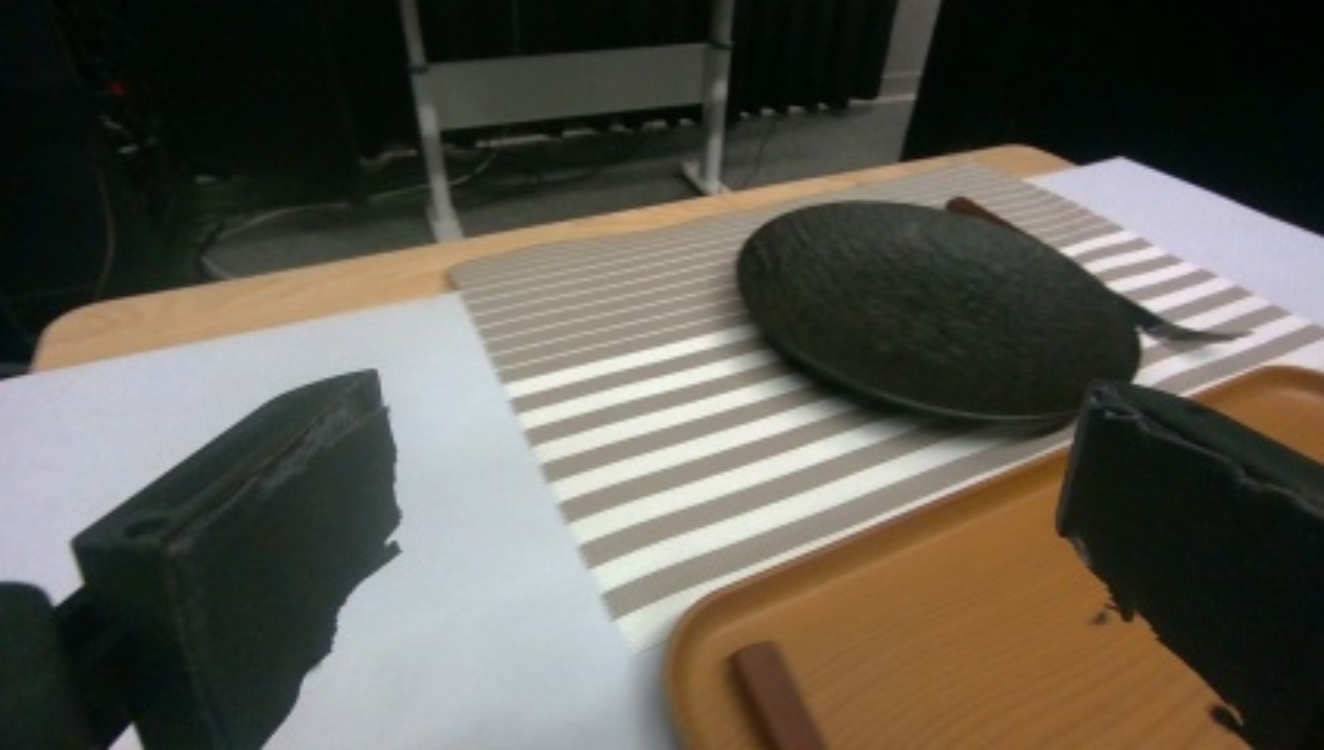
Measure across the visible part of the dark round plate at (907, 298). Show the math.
Actual span ≈ 20.1 cm
Edges: (739, 271), (1137, 351)
Span in the image = √((1137 − 739)² + (351 − 271)²) = 406 px
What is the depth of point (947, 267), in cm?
40.8
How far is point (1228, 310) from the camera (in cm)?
40.5
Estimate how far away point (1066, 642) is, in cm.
22.9
